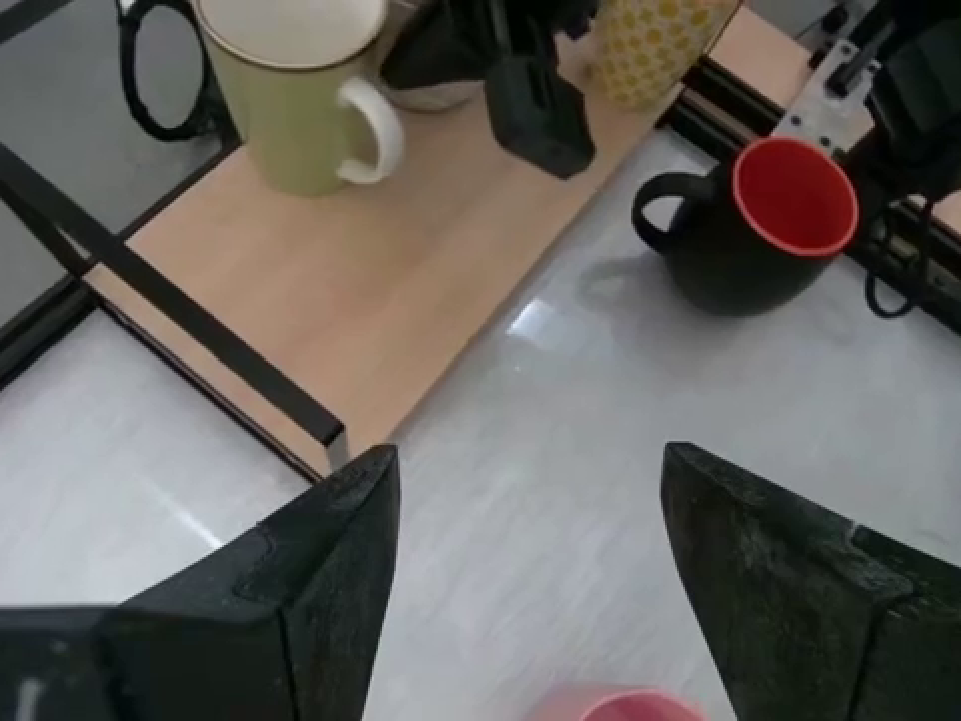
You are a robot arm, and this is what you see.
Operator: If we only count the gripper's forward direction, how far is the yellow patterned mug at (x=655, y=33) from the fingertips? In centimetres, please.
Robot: approx. 36.3cm
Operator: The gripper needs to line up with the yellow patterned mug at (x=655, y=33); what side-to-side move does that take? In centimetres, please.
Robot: right by 10.3cm
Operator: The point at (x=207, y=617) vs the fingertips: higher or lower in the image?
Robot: lower
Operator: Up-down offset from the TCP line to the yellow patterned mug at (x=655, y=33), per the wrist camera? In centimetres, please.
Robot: up by 11.5cm
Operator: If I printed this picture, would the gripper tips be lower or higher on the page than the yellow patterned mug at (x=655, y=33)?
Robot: lower
